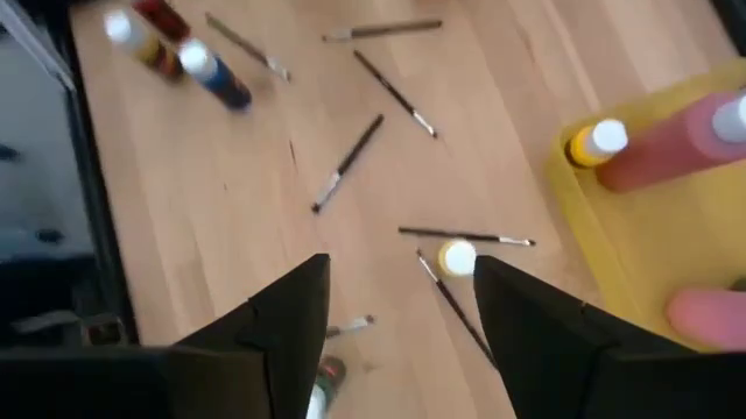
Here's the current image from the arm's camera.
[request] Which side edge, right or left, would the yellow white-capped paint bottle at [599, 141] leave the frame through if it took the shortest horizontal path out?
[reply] Right
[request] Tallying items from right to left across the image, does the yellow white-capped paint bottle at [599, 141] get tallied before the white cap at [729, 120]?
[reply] No
